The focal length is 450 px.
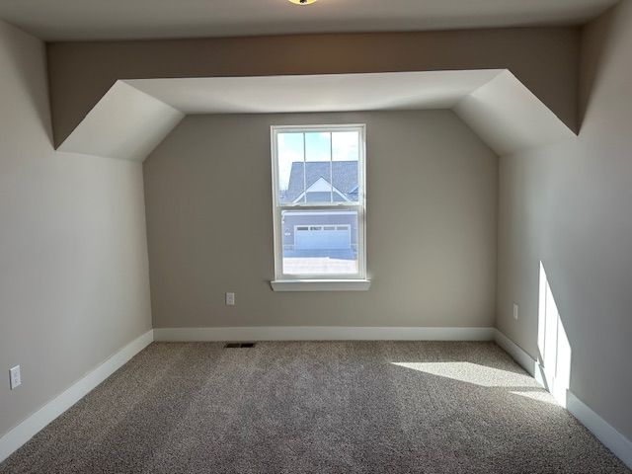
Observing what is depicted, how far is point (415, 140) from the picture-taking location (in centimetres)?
395

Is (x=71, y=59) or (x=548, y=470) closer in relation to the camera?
(x=548, y=470)

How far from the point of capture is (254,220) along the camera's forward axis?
4086mm

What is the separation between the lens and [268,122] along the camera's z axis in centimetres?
400

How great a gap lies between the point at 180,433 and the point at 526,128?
9.64ft

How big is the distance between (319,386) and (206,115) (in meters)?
2.52

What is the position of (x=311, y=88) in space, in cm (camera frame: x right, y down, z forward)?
(-3, -101, 304)

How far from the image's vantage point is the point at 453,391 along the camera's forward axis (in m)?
3.05

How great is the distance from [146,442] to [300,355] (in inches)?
59.7

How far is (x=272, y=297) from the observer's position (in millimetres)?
4148

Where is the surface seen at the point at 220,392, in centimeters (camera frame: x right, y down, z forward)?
(-66, 108, 309)

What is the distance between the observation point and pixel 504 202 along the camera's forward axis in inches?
150

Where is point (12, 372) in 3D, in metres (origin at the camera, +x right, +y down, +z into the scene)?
(-1.64, 0.73, 2.41)

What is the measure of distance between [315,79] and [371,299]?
2104 millimetres

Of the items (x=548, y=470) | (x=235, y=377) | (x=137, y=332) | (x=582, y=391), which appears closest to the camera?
(x=548, y=470)

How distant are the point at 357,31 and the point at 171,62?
44.8 inches

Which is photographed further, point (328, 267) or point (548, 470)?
point (328, 267)

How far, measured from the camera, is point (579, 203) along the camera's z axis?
261 centimetres

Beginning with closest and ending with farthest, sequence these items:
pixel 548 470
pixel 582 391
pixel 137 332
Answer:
pixel 548 470
pixel 582 391
pixel 137 332

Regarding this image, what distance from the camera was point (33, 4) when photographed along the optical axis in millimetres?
2170

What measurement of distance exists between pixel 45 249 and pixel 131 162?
1379 mm

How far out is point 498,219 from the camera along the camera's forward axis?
396cm
